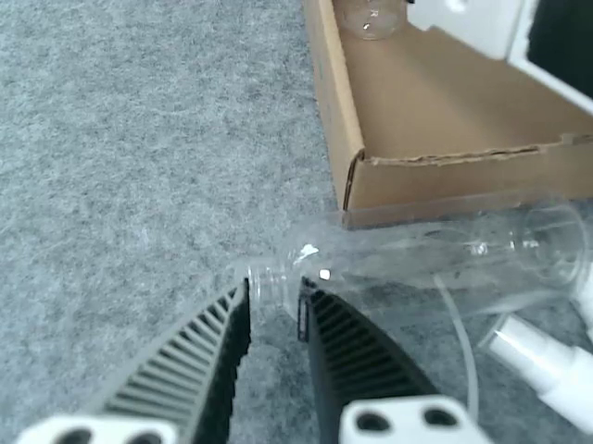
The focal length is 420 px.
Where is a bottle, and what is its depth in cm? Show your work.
Position in the image: (557, 369)
Edges: (535, 389), (567, 347)
Size in pixels = sqrt((567 - 535)**2 + (389 - 347)**2) = 53 px
Physical size ~ 1.8 cm
Depth = focal length * physical size / size in pixels = 420 * 1.8 / 53 = 14.3 cm
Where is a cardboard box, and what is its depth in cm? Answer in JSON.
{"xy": [429, 120], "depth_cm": 20.7}
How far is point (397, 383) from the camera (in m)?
0.09
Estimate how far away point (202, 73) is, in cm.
23.0
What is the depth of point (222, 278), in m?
0.18
